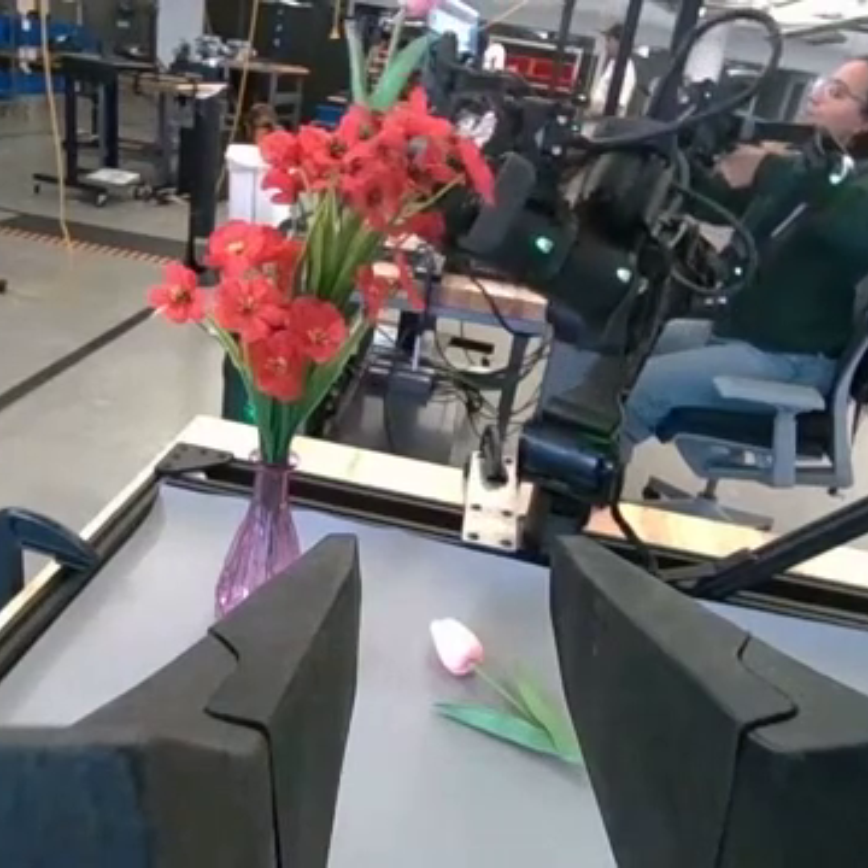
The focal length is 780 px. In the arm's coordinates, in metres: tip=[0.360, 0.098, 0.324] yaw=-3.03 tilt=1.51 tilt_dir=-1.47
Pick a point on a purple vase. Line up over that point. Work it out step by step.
Purple vase: pixel (259, 536)
Going straight down, the gripper lands: below the picture
Error right in the picture ~ -0.078 m
Error up in the picture ~ 0.371 m
Picture right, in the arm's axes = (cos(yaw), sin(yaw)) = (cos(-3.03), sin(-3.03)) = (-0.994, -0.111)
Picture up, in the arm's axes = (-sin(yaw), cos(yaw)) = (0.111, -0.994)
Move = error right * picture right + error up * picture up = -0.078 * (-0.994, -0.111) + 0.371 * (0.111, -0.994) = (0.119, -0.360) m
New position = tip + move = (0.360, 0.098) + (0.119, -0.360) = (0.479, -0.262) m
Distance to move = sqrt(0.119**2 + (-0.360)**2) = 0.379 m
Lined up to begin with (within 0.02 m)? 0.379 >= 0.02, so no
